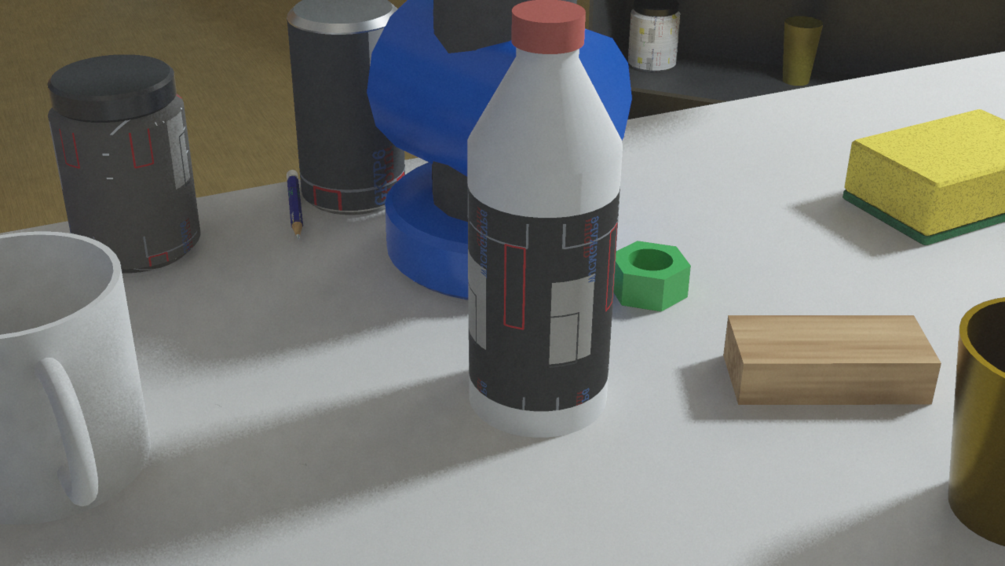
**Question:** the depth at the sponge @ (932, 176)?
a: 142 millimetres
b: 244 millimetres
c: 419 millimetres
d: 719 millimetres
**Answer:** d: 719 millimetres

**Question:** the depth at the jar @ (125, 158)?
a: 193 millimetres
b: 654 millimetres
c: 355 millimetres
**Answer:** b: 654 millimetres

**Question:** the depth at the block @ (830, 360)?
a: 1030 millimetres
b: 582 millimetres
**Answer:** b: 582 millimetres

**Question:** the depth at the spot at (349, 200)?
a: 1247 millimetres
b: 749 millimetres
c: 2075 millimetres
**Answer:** b: 749 millimetres

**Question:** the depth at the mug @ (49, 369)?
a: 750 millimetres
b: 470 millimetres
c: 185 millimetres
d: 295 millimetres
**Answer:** b: 470 millimetres

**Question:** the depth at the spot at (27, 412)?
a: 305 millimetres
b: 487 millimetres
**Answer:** b: 487 millimetres

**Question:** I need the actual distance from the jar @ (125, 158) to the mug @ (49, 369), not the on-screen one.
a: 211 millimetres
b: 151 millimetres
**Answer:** a: 211 millimetres

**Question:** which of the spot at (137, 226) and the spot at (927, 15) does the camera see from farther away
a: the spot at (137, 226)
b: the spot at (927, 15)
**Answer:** b: the spot at (927, 15)

